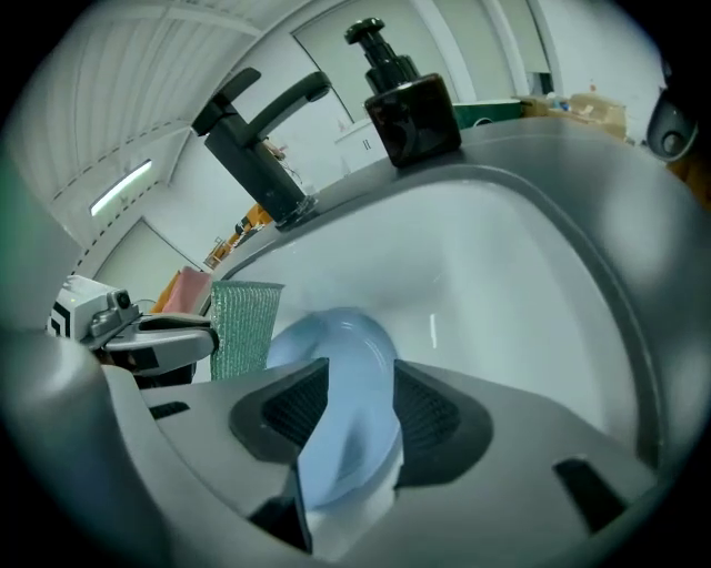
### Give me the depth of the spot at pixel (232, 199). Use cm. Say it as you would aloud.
two hundred seventy-four centimetres

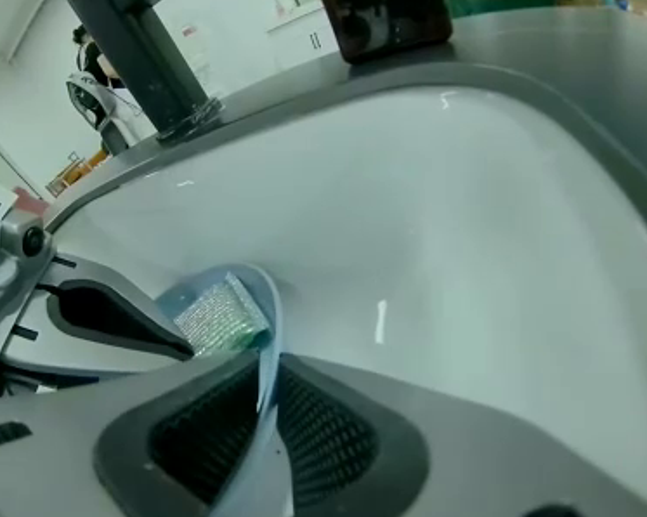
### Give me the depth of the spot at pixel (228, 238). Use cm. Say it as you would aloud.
twenty centimetres

